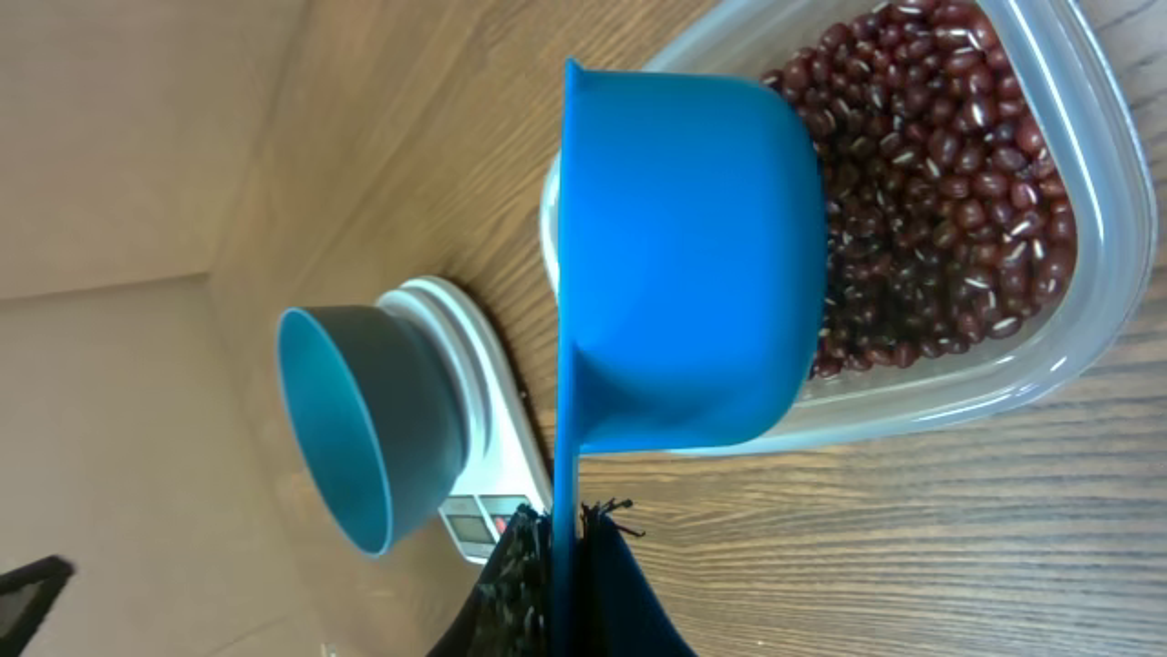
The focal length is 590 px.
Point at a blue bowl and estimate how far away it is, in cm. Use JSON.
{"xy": [371, 402], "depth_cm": 31.6}
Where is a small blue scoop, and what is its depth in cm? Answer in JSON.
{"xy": [690, 185], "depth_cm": 10.0}
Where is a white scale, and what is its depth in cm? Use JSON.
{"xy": [504, 480], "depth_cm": 39.1}
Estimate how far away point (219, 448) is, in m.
1.018
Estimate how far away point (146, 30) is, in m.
0.459
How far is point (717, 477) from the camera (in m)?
0.284
